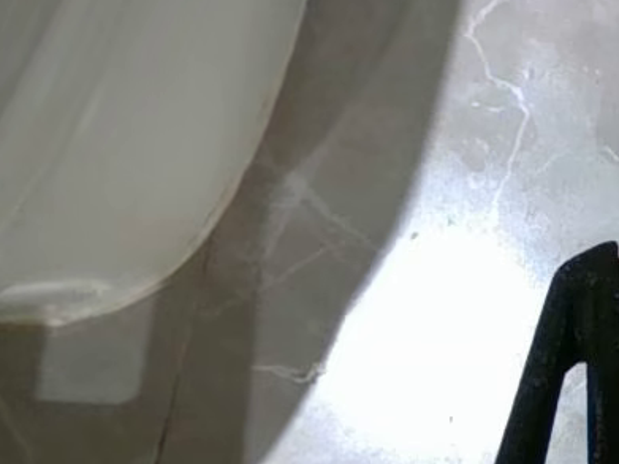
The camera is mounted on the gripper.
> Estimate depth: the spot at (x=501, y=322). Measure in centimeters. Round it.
59 centimeters
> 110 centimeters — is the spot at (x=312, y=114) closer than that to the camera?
Yes
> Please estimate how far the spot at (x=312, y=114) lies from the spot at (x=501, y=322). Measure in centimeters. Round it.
17 centimeters
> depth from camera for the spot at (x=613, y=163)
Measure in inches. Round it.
23 inches
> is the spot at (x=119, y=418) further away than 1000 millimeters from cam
No
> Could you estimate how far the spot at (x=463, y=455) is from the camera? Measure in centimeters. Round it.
58 centimeters
